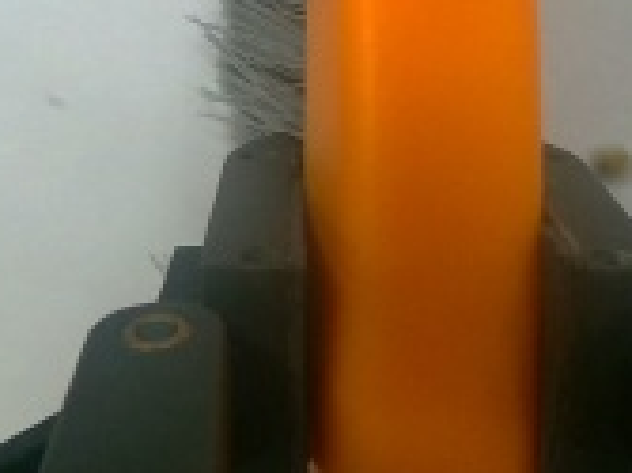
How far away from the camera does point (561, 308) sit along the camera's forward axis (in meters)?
0.077

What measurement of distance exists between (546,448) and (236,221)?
38mm

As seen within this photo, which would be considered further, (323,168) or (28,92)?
(28,92)

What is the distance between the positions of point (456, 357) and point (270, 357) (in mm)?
18

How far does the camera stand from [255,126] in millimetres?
142

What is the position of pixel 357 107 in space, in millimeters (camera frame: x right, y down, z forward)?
(4, -12, 79)

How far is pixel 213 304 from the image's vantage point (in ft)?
0.250

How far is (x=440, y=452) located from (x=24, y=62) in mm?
120

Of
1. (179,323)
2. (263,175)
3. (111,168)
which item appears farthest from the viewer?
(111,168)

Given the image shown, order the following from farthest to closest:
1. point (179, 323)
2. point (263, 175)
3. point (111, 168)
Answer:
point (111, 168), point (263, 175), point (179, 323)

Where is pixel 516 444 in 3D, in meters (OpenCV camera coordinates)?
(0.020, 0.021, 0.082)

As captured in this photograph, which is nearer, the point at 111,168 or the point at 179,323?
the point at 179,323

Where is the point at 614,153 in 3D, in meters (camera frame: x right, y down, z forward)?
(0.045, -0.012, 0.122)

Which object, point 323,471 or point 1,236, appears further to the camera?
point 1,236

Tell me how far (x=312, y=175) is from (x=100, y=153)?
0.254 feet

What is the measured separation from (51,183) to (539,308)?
10.5 centimetres

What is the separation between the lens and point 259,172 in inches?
3.78

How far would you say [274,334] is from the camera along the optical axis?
0.076m

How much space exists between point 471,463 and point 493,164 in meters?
0.029

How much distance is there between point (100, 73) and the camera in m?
0.155

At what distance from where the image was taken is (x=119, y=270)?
150 millimetres

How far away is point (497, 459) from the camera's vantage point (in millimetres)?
81

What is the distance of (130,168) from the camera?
0.495 feet
